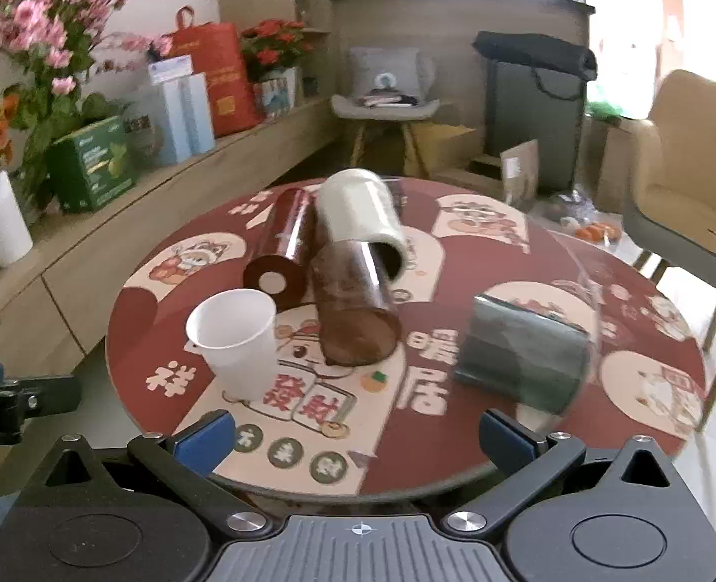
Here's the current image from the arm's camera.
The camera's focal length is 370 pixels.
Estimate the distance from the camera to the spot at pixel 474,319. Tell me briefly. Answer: The spot at pixel 474,319 sits about 24.8cm away.
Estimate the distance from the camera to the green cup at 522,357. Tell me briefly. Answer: I'd estimate 23.6cm.
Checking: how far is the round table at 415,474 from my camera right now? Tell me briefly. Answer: Its depth is about 21.7cm.
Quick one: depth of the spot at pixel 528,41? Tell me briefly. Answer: Close to 127.5cm.
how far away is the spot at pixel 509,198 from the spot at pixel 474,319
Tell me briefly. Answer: 122.0cm
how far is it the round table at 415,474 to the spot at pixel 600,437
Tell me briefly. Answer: Just about 20.1cm.
